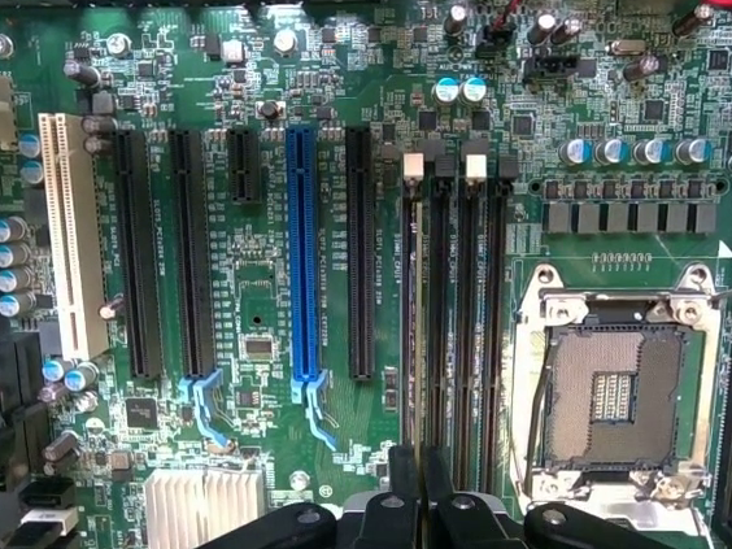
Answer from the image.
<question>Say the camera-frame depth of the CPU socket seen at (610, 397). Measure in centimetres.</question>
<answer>19.4 cm.</answer>
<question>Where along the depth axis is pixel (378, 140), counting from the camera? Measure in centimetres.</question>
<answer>18.2 cm.</answer>
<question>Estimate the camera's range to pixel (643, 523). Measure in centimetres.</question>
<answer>19.2 cm.</answer>
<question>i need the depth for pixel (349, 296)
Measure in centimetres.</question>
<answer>18.9 cm.</answer>
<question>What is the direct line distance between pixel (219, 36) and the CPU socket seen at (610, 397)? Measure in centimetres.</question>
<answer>19.6 cm.</answer>
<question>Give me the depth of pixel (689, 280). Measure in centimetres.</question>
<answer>18.5 cm.</answer>
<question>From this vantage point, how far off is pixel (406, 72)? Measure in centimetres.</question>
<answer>17.7 cm.</answer>
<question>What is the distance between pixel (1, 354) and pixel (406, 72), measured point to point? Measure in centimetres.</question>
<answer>17.4 cm.</answer>
